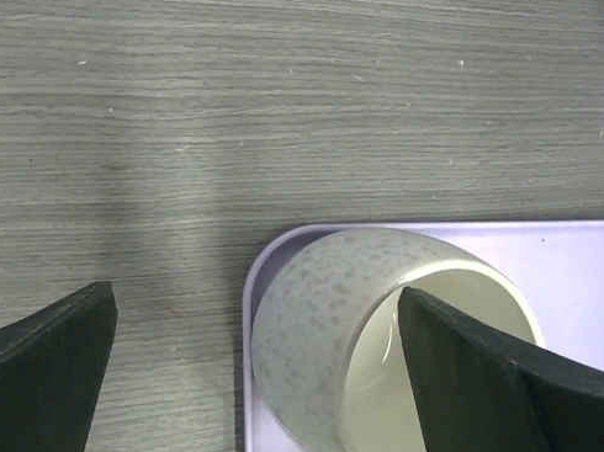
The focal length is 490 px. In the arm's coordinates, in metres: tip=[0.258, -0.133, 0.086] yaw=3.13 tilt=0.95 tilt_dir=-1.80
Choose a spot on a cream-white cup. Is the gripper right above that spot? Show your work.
Cream-white cup: at (329, 367)
Spot straight below the gripper: (211, 281)
Error right in the picture ~ 0.019 m
Error up in the picture ~ -0.021 m
Picture right, in the arm's axes = (cos(yaw), sin(yaw)) = (cos(3.13), sin(3.13)) = (-1.000, 0.012)
Picture up, in the arm's axes = (-sin(yaw), cos(yaw)) = (-0.012, -1.000)
Move = error right * picture right + error up * picture up = 0.019 * (-1.000, 0.012) + (-0.021) * (-0.012, -1.000) = (-0.019, 0.021) m
Target = tip + move = (0.258, -0.133) + (-0.019, 0.021) = (0.239, -0.112) m
Length of the move = sqrt((-0.019)**2 + 0.021**2) = 0.028 m
Lined up (within 0.02 m)? 0.028 >= 0.02, so no
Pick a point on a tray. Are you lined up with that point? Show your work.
Tray: at (584, 275)
Spot straight below the gripper: (211, 281)
Error right in the picture ~ 0.217 m
Error up in the picture ~ 0.004 m
Picture right, in the arm's axes = (cos(yaw), sin(yaw)) = (cos(3.13), sin(3.13)) = (-1.000, 0.012)
Picture up, in the arm's axes = (-sin(yaw), cos(yaw)) = (-0.012, -1.000)
Move = error right * picture right + error up * picture up = 0.217 * (-1.000, 0.012) + 0.004 * (-0.012, -1.000) = (-0.217, -0.001) m
Target = tip + move = (0.258, -0.133) + (-0.217, -0.001) = (0.041, -0.134) m
Length of the move = sqrt((-0.217)**2 + (-0.001)**2) = 0.217 m
Lined up (within 0.02 m)? 0.217 >= 0.02, so no
